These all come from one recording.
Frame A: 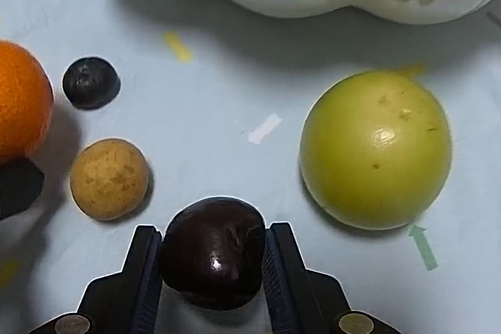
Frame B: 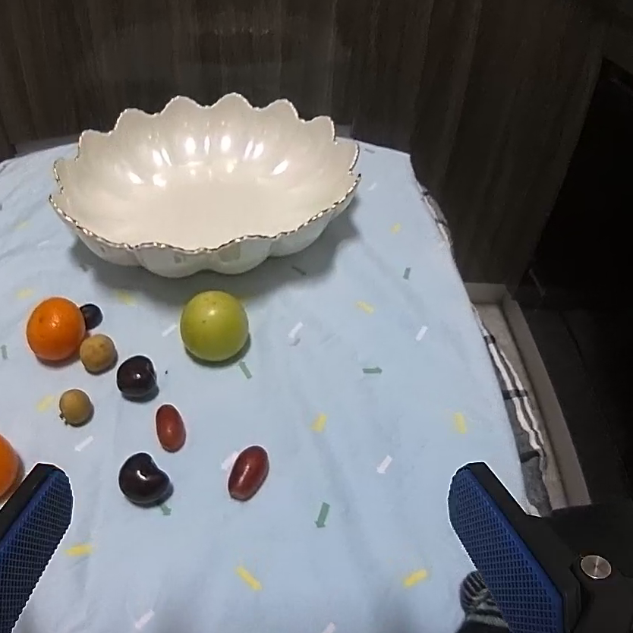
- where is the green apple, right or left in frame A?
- right
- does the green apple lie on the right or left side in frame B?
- left
